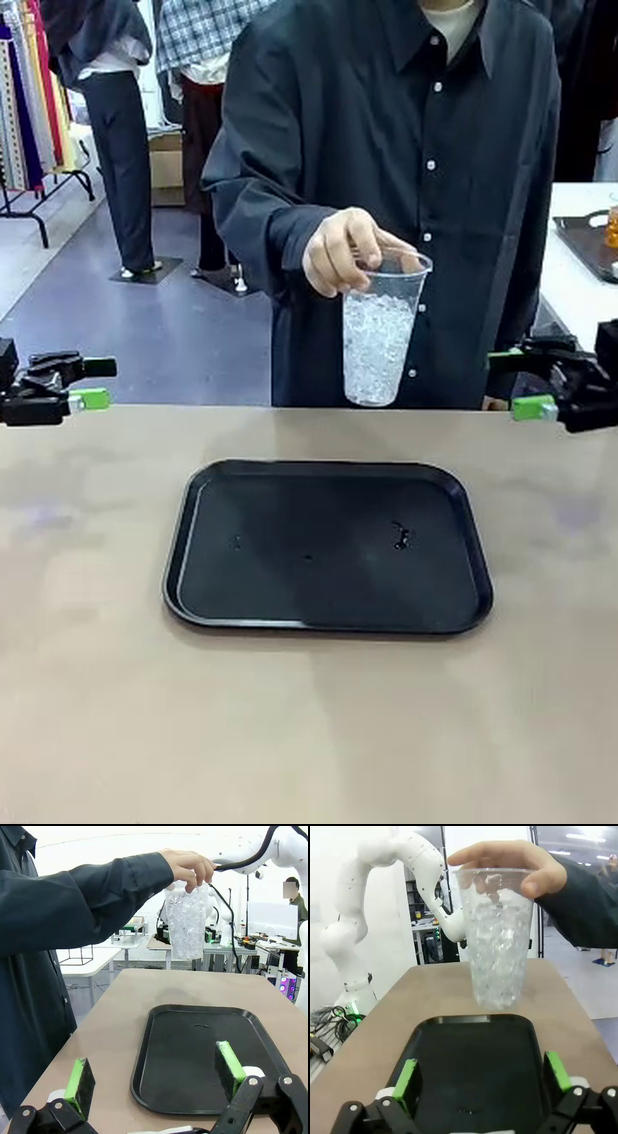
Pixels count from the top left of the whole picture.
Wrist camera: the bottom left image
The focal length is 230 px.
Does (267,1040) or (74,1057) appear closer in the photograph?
(74,1057)

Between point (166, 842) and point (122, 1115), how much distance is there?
392.4 cm

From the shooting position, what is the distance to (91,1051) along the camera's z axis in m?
0.413

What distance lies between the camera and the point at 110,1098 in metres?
0.303

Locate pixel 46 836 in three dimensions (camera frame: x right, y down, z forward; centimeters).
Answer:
(-189.2, -258.6, 328.3)

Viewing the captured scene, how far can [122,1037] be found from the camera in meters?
0.463

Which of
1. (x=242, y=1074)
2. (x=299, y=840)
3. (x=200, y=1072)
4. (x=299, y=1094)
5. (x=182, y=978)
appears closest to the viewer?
(x=299, y=1094)

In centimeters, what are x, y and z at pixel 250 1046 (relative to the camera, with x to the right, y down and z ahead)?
(19.3, 13.3, 42.5)

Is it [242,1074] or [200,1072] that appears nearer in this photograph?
[242,1074]

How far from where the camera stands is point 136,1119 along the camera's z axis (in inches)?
10.55

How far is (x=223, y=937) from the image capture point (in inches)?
92.66

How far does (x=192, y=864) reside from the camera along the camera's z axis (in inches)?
14.31

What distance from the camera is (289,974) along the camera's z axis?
2482 millimetres

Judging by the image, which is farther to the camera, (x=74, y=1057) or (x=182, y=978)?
(x=182, y=978)

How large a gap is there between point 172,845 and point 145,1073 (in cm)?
382.3

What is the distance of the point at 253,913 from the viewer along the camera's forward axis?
2353 mm

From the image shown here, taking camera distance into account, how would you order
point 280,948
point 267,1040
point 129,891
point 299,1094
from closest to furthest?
1. point 299,1094
2. point 129,891
3. point 267,1040
4. point 280,948

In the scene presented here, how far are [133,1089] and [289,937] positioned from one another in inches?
93.38

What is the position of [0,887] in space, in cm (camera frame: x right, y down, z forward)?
(-20.7, -12.8, 24.9)

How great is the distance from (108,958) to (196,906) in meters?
0.630

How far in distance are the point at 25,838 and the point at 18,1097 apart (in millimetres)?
534

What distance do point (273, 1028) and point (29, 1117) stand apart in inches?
21.28

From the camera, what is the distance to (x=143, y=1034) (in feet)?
1.458
